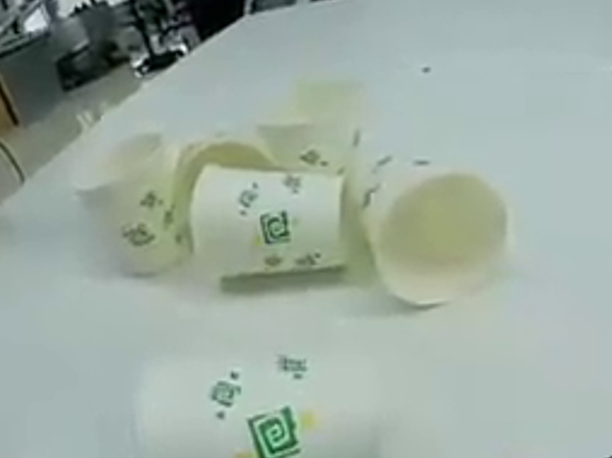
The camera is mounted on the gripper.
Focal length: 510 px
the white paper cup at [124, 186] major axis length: 9.7 cm
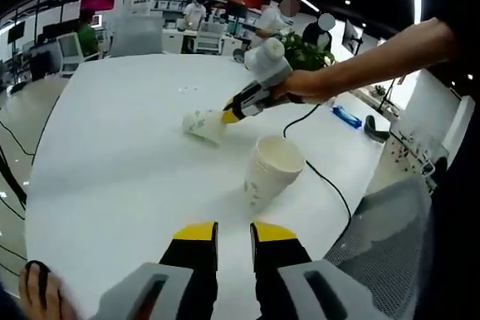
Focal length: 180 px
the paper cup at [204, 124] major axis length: 8.8 cm
